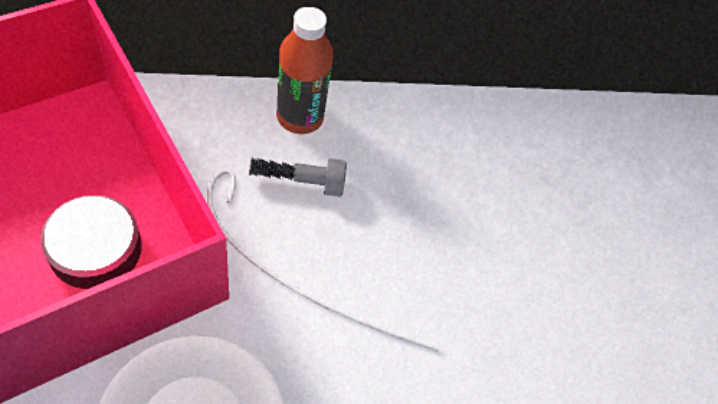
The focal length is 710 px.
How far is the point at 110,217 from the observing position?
0.647 metres

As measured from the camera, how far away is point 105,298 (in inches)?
21.06

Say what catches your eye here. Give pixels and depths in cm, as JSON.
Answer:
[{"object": "bolt", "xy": [305, 173], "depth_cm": 71.5}]

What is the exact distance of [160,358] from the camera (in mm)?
610

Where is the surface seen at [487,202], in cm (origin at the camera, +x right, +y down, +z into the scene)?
(13.7, 0.0, 76.1)

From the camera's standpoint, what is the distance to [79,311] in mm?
530

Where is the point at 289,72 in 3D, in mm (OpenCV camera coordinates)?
(-68, -127, 699)

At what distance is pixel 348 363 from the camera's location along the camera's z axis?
644 mm

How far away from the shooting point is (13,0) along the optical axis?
1.140 m

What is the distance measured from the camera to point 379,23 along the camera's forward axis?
1239 millimetres

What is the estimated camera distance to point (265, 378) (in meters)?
0.612
